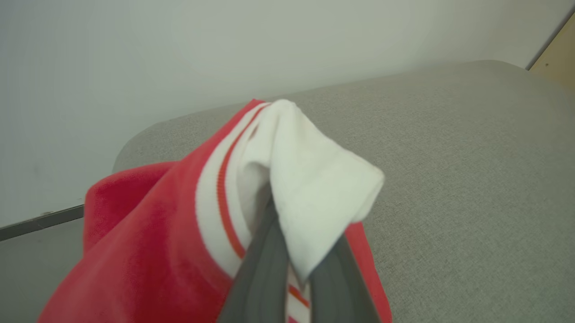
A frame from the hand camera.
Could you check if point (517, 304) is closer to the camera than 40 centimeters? Yes
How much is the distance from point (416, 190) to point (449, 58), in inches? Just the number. 20.3
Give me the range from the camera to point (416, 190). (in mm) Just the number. 240
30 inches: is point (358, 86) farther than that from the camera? No
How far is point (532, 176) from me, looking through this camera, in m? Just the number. 0.265
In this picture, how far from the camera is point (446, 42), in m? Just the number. 0.519
